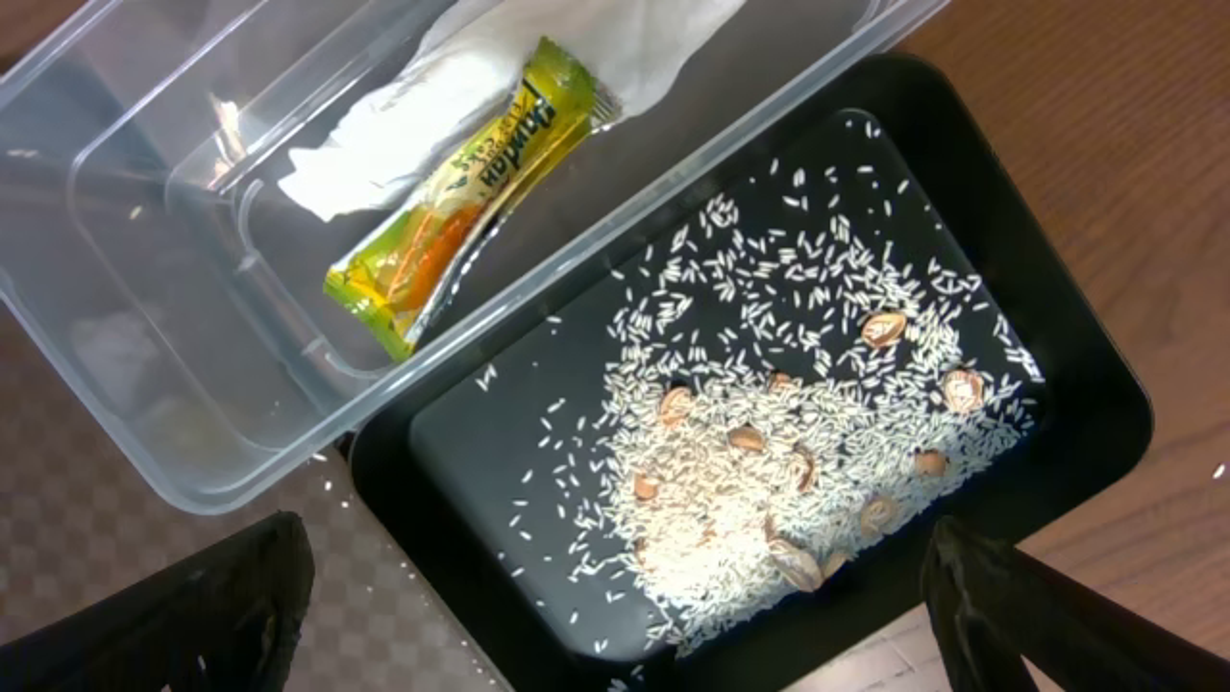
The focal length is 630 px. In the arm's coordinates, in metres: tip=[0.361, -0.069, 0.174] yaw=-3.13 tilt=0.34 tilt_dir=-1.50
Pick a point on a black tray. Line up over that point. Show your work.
Black tray: at (1086, 444)
Spot straight below the gripper: (620, 387)
Offset right in the picture ≈ 0.196 m
Offset up in the picture ≈ -0.021 m
Picture right, in the arm's axes = (cos(yaw), sin(yaw)) = (cos(-3.13), sin(-3.13)) = (-1.000, -0.012)
Picture up, in the arm's axes = (-sin(yaw), cos(yaw)) = (0.012, -1.000)
Move = offset right * picture right + offset up * picture up = 0.196 * (-1.000, -0.012) + (-0.021) * (0.012, -1.000) = (-0.196, 0.019) m
New position = tip + move = (0.361, -0.069) + (-0.196, 0.019) = (0.165, -0.050) m
Distance to move = sqrt((-0.196)^2 + 0.019^2) = 0.197 m
Lined up already (within 0.02 m)? 0.197 >= 0.02, so no
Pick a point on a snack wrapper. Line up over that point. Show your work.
Snack wrapper: at (391, 279)
Spot straight below the gripper: (620, 387)
Offset right in the picture ≈ -0.092 m
Offset up in the picture ≈ 0.046 m
Picture right, in the arm's axes = (cos(yaw), sin(yaw)) = (cos(-3.13), sin(-3.13)) = (-1.000, -0.012)
Picture up, in the arm's axes = (-sin(yaw), cos(yaw)) = (0.012, -1.000)
Move = offset right * picture right + offset up * picture up = -0.092 * (-1.000, -0.012) + 0.046 * (0.012, -1.000) = (0.093, -0.045) m
New position = tip + move = (0.361, -0.069) + (0.093, -0.045) = (0.454, -0.114) m
Distance to move = sqrt(0.093^2 + (-0.045)^2) = 0.103 m
Lined up already (within 0.02 m)? 0.103 >= 0.02, so no
